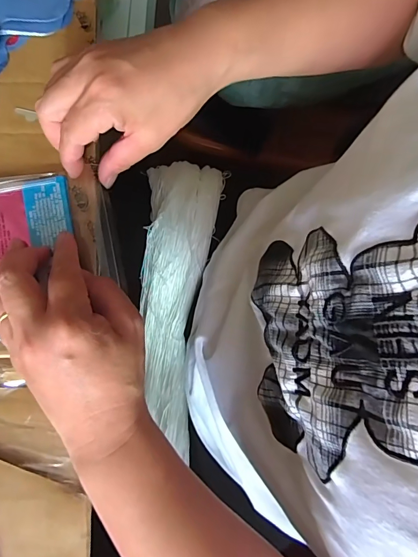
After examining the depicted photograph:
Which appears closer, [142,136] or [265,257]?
[142,136]

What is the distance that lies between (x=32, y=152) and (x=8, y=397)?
0.181 m

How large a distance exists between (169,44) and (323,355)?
0.653 feet

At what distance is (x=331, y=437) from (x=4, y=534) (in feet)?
0.693

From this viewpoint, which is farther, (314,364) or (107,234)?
(107,234)

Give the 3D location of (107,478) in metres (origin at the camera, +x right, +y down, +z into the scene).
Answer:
(-0.059, 0.110, 0.217)

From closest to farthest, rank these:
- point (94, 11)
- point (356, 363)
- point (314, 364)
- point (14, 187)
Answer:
1. point (356, 363)
2. point (314, 364)
3. point (14, 187)
4. point (94, 11)

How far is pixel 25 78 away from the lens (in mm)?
272

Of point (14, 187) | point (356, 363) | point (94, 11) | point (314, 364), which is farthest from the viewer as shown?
point (94, 11)

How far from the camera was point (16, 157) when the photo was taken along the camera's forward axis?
0.265 m

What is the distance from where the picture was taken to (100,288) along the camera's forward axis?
0.237 metres

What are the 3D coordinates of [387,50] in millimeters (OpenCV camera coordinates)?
(127, -170, 287)

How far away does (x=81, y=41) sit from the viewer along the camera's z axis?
28.3 centimetres

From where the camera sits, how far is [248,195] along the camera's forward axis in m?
0.454

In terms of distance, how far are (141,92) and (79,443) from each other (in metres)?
0.208

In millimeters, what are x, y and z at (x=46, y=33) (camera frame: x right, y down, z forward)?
(-134, -203, 275)

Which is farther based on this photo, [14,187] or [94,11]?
[94,11]

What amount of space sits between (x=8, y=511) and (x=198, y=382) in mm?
194

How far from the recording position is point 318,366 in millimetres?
223

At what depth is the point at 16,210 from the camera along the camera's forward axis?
0.254 m

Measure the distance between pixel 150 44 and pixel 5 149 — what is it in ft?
0.461

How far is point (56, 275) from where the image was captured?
0.217m

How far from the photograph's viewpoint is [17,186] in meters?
0.253
